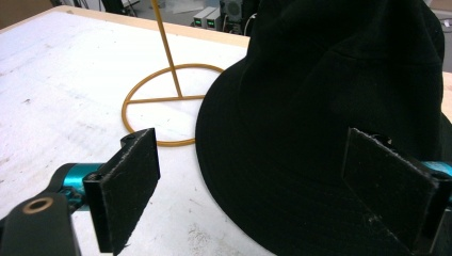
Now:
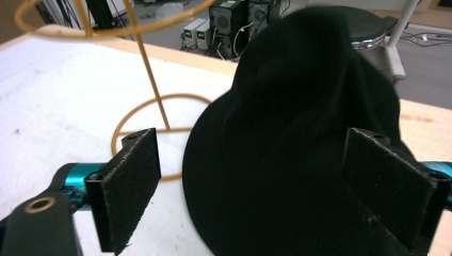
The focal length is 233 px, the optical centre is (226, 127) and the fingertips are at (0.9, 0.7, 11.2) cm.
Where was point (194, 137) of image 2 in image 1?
[206, 105]
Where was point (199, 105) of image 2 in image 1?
[212, 74]
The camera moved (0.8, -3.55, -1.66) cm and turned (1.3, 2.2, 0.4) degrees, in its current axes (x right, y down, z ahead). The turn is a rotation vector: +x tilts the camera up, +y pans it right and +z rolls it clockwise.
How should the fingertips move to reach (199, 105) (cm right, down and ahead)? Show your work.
In image 1: (212, 74)
Lens distortion: small
Corrected for the turn = (212, 74) rotated by (-1.3, -2.2, -0.4) degrees = (203, 80)
Shift in y = 80 − 105 = -25 px
Pixels from centre = 80 − 127 = -47 px
Depth = (focal length × move down − pixels from centre × move ahead) ÷ shift = (233 × (-3.55) − (-47) × (-1.66)) ÷ (-25) = (-827.15 − 78.02) ÷ (-25) = -905.17 ÷ (-25) = 36.2 cm
Right of the camera = (x − centre x) × depth ÷ focal length = (199 − 226) × 36.2 ÷ 233 = -4.2 cm
Down from the camera = (y − centre y) × depth ÷ focal length = (105 − 127) × 36.2 ÷ 233 = -3.4 cm
Offset = (right, down, depth) − fingertips = (-4.2, -3.4, 36.2) − (0.9, 0.7, 11.2) = (-5.1, -4.1, 25.0) cm
Between the fingers? no
